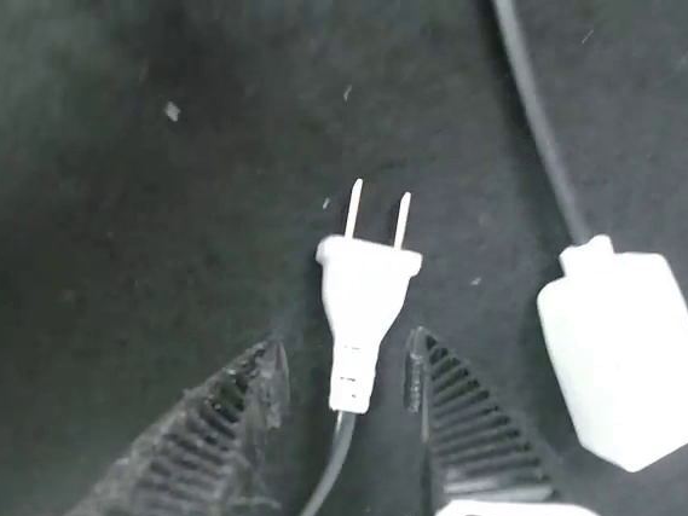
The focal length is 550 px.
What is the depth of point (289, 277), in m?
0.14
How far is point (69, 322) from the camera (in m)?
0.13
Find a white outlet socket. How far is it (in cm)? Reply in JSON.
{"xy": [626, 355], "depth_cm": 13.5}
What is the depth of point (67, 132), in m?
0.12
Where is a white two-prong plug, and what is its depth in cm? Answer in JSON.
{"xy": [365, 284], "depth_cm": 12.1}
